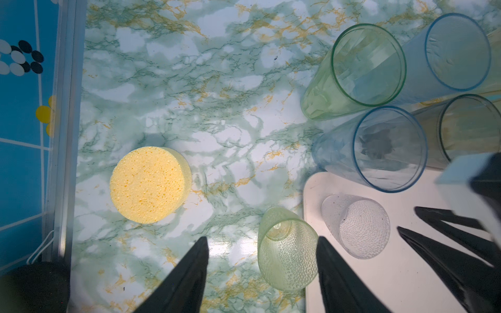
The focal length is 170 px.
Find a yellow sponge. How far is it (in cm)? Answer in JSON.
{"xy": [150, 181], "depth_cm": 25.3}
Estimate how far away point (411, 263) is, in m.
0.317
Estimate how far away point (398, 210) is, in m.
0.321
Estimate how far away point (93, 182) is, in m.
0.277
